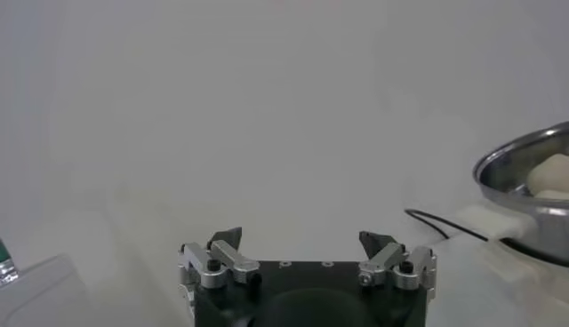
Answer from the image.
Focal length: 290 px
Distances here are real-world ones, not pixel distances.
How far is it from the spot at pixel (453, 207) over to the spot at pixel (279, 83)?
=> I get 19.0in.
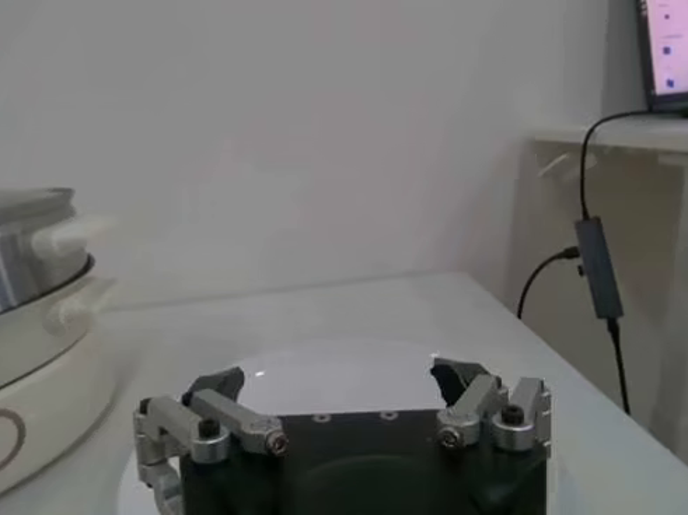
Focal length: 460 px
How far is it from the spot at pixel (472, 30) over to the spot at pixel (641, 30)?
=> I get 8.7in.
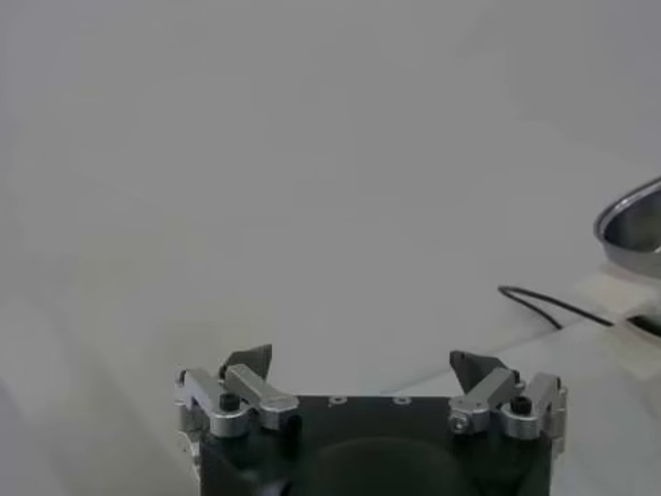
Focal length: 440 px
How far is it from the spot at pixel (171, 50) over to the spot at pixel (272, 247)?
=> I get 12.2in.
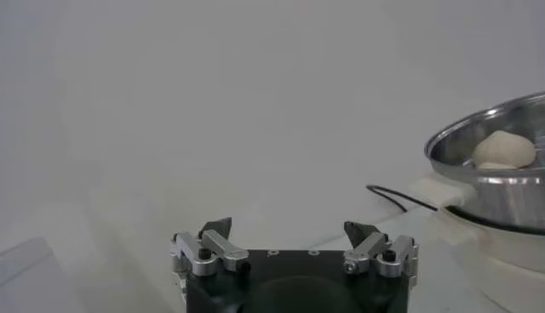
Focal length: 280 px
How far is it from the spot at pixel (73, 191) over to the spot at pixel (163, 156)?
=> I get 9.7in.
